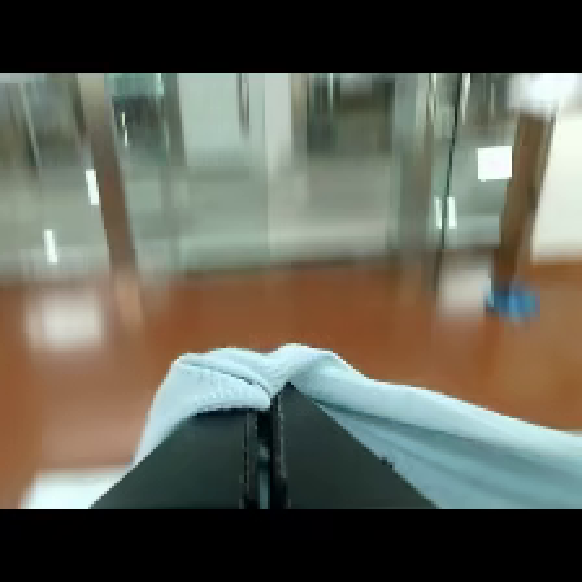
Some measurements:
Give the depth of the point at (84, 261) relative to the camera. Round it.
around 128 centimeters
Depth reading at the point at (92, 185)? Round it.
around 121 centimeters
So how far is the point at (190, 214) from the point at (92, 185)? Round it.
around 20 centimeters
